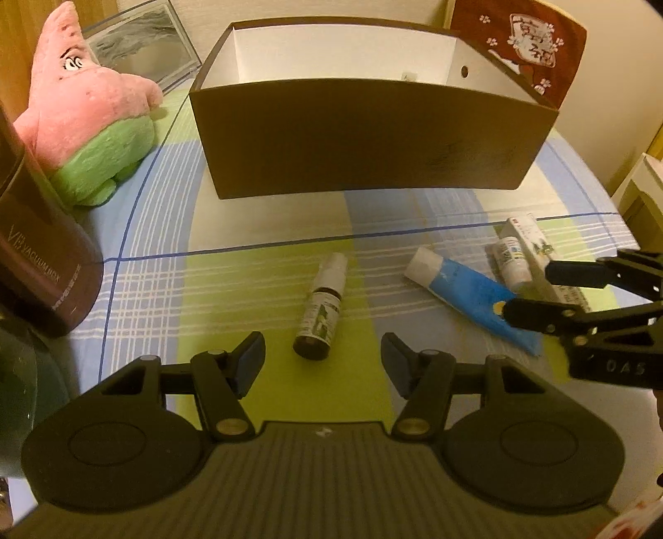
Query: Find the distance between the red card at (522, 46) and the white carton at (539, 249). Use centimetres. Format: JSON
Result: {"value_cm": 36.1}
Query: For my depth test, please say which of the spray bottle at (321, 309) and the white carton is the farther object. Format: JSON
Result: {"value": "white carton"}
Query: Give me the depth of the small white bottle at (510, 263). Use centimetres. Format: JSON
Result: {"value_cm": 23.1}
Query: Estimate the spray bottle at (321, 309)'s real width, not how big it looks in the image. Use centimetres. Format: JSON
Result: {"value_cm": 2.4}
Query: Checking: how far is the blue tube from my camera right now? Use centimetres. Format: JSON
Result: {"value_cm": 21.4}
